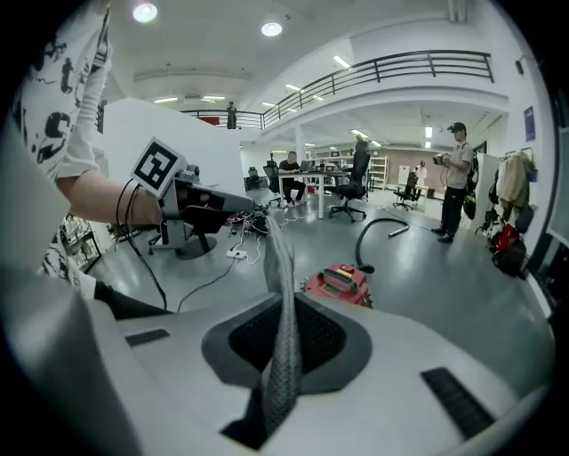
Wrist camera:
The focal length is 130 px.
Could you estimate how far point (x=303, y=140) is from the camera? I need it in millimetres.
4267
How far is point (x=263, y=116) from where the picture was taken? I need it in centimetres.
540.1
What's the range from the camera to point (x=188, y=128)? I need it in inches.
99.9
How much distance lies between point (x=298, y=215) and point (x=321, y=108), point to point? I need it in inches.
133.7
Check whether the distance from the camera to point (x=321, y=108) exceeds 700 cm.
nope
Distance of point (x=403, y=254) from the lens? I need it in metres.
1.164
